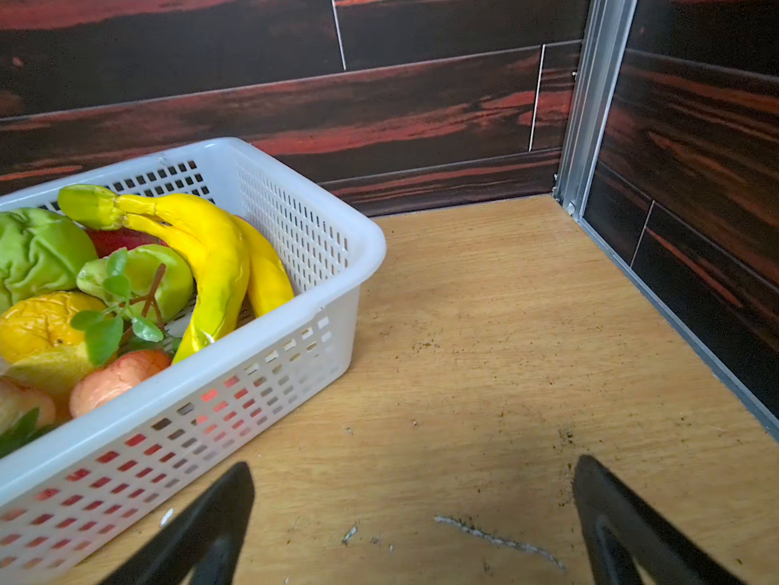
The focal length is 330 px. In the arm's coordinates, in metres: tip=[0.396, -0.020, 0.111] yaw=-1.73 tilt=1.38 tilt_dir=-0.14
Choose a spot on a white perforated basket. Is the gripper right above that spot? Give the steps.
White perforated basket: at (25, 516)
Where the gripper would land: (426, 580)
Gap right in the picture ~ -0.154 m
Gap up in the picture ~ 0.009 m
Picture right, in the arm's axes = (cos(yaw), sin(yaw)) = (cos(-1.73), sin(-1.73)) = (-0.159, -0.987)
Picture up, in the arm's axes = (-sin(yaw), cos(yaw)) = (0.987, -0.159)
Move = gap right * picture right + gap up * picture up = -0.154 * (-0.159, -0.987) + 0.009 * (0.987, -0.159) = (0.033, 0.151) m
New position = tip + move = (0.396, -0.020) + (0.033, 0.151) = (0.429, 0.131) m
Length of the move = sqrt(0.033**2 + 0.151**2) = 0.155 m
Lined up (within 0.02 m)? 0.155 >= 0.02, so no
